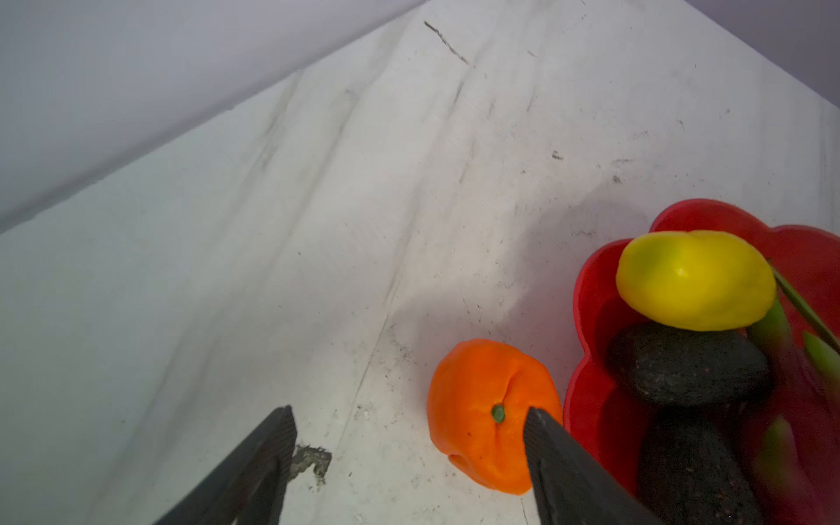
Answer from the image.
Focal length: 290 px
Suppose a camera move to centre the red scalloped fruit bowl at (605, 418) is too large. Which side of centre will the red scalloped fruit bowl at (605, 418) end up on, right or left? Left.
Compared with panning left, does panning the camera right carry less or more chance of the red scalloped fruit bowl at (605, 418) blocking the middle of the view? More.
